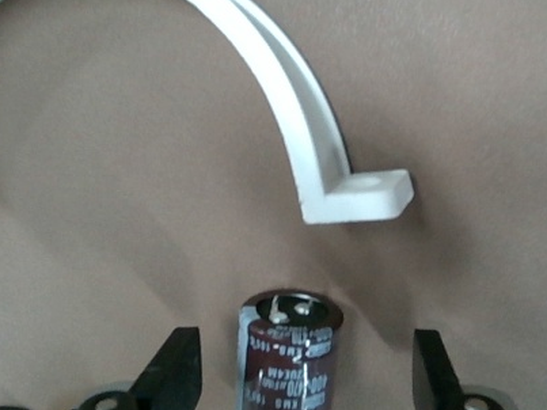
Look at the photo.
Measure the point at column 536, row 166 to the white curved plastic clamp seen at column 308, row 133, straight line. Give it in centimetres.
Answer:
6.6 centimeters
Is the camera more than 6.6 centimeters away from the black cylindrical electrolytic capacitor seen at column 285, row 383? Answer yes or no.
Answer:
yes
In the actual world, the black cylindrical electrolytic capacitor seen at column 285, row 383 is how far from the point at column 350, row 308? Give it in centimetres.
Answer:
3.3 centimeters
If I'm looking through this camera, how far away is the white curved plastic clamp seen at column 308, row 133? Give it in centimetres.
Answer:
13.2 centimeters
